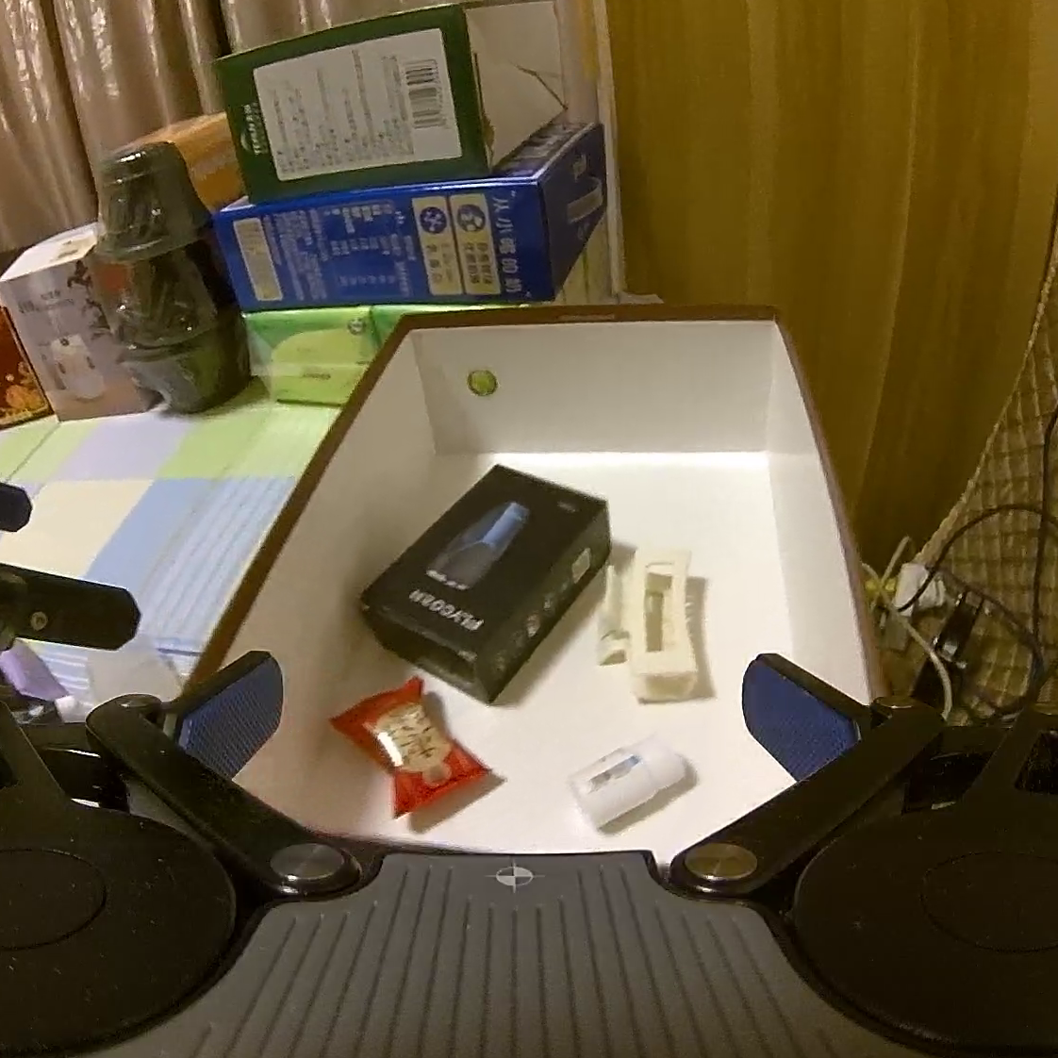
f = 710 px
If the arm was aimed at the red snack packet at <412, 741> but stopped at the small white bottle at <629, 779>, on which side of its target did it miss, left or right?
Right.
Suppose a drawer is sized exactly for the small white bottle at <629, 779>. Could the black FLYCO carton at <487, 584> go in it?
No.
Suppose something hits the red snack packet at <412, 741> on the side next to the white clip. Does the red snack packet at <412, 741> move right or left in the image?
Left.
To fill a windowsill from end to end, which would you need a smaller number of, the black FLYCO carton at <487, 584> or the small white bottle at <629, 779>?
The black FLYCO carton.
